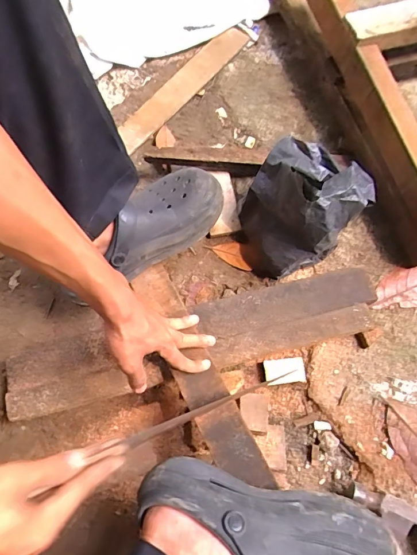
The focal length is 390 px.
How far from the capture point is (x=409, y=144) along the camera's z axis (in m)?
0.596

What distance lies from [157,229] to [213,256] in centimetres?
16.7

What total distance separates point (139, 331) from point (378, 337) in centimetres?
39.8

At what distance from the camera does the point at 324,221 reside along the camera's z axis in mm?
529

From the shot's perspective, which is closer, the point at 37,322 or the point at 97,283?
the point at 97,283

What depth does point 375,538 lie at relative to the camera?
15.05 inches

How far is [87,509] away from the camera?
1.772 feet

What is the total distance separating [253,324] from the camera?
59.1 centimetres

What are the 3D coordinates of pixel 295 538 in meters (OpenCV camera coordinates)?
(0.082, 0.247, 0.370)

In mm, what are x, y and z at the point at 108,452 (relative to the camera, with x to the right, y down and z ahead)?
(-90, 158, 354)

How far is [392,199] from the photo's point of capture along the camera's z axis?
65.6 centimetres

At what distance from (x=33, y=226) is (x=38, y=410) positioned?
331 mm

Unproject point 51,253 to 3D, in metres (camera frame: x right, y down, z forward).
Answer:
(-0.133, -0.020, 0.332)

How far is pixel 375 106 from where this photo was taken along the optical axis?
25.62 inches

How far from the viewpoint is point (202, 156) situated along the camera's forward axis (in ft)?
2.248

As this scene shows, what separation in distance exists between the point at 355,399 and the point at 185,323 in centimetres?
28.8

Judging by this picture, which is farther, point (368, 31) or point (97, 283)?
point (368, 31)

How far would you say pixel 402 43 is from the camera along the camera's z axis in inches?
27.03

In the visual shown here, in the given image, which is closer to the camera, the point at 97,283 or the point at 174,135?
the point at 97,283

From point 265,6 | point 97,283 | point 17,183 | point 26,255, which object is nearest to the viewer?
point 17,183

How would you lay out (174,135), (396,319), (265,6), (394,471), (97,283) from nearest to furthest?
(97,283) < (394,471) < (396,319) < (174,135) < (265,6)

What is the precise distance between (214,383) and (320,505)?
178 mm

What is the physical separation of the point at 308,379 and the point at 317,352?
4.5 cm
